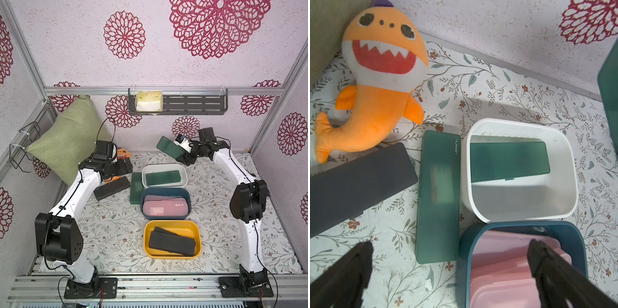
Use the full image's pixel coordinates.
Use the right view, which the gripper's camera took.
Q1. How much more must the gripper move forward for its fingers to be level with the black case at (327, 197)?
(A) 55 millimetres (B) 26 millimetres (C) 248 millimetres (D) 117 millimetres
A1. D

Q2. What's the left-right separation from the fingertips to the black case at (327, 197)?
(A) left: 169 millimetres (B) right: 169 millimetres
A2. A

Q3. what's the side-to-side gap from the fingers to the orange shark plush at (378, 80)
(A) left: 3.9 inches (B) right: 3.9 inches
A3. A

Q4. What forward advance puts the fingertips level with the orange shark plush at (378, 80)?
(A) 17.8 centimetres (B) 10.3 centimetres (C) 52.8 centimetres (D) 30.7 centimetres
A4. A

